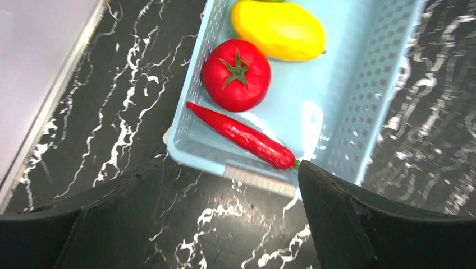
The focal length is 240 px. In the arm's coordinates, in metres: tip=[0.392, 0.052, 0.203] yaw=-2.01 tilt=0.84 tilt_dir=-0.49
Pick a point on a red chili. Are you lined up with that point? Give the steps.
Red chili: pixel (242, 136)
Where the gripper would land if it went straight down: (223, 144)
Gap right in the picture ≈ 0.022 m
Gap up in the picture ≈ 0.012 m
Picture right, in the arm's axes = (cos(yaw), sin(yaw)) = (cos(-2.01), sin(-2.01)) = (-0.425, -0.905)
Picture up, in the arm's axes = (-sin(yaw), cos(yaw)) = (0.905, -0.425)
Move = gap right × picture right + gap up × picture up = 0.022 × (-0.425, -0.905) + 0.012 × (0.905, -0.425) = (0.002, -0.025) m
Goal = tip + move = (0.392, 0.052) + (0.002, -0.025) = (0.394, 0.027) m
Length of the move = √(0.002² + (-0.025)²) = 0.025 m
Lined up (within 0.02 m)? 0.025 ≥ 0.02, so no
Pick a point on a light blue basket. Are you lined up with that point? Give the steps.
Light blue basket: pixel (365, 89)
Where the gripper would land if it went straight down: (223, 144)
Gap right in the picture ≈ 0.169 m
Gap up in the picture ≈ 0.068 m
Picture right, in the arm's axes = (cos(yaw), sin(yaw)) = (cos(-2.01), sin(-2.01)) = (-0.425, -0.905)
Picture up, in the arm's axes = (-sin(yaw), cos(yaw)) = (0.905, -0.425)
Move = gap right × picture right + gap up × picture up = 0.169 × (-0.425, -0.905) + 0.068 × (0.905, -0.425) = (-0.010, -0.182) m
Goal = tip + move = (0.392, 0.052) + (-0.010, -0.182) = (0.382, -0.130) m
Length of the move = √((-0.010)² + (-0.182)²) = 0.182 m
Lined up (within 0.02 m)? 0.182 ≥ 0.02, so no
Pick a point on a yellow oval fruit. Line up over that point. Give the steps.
Yellow oval fruit: pixel (279, 29)
Where the gripper would land if it went straight down: (223, 144)
Gap right in the picture ≈ 0.062 m
Gap up in the picture ≈ 0.135 m
Picture right, in the arm's axes = (cos(yaw), sin(yaw)) = (cos(-2.01), sin(-2.01)) = (-0.425, -0.905)
Picture up, in the arm's axes = (-sin(yaw), cos(yaw)) = (0.905, -0.425)
Move = gap right × picture right + gap up × picture up = 0.062 × (-0.425, -0.905) + 0.135 × (0.905, -0.425) = (0.096, -0.113) m
Goal = tip + move = (0.392, 0.052) + (0.096, -0.113) = (0.488, -0.061) m
Length of the move = √(0.096² + (-0.113)²) = 0.148 m
Lined up before moving (within 0.02 m)? 0.148 ≥ 0.02, so no
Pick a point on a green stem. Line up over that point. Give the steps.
Green stem: pixel (236, 74)
Where the gripper would land if it went straight down: (223, 144)
Gap right in the picture ≈ 0.011 m
Gap up in the picture ≈ 0.079 m
Picture right, in the arm's axes = (cos(yaw), sin(yaw)) = (cos(-2.01), sin(-2.01)) = (-0.425, -0.905)
Picture up, in the arm's axes = (-sin(yaw), cos(yaw)) = (0.905, -0.425)
Move = gap right × picture right + gap up × picture up = 0.011 × (-0.425, -0.905) + 0.079 × (0.905, -0.425) = (0.067, -0.044) m
Goal = tip + move = (0.392, 0.052) + (0.067, -0.044) = (0.459, 0.008) m
Length of the move = √(0.067² + (-0.044)²) = 0.080 m
Lined up before moving (within 0.02 m)? 0.080 ≥ 0.02, so no
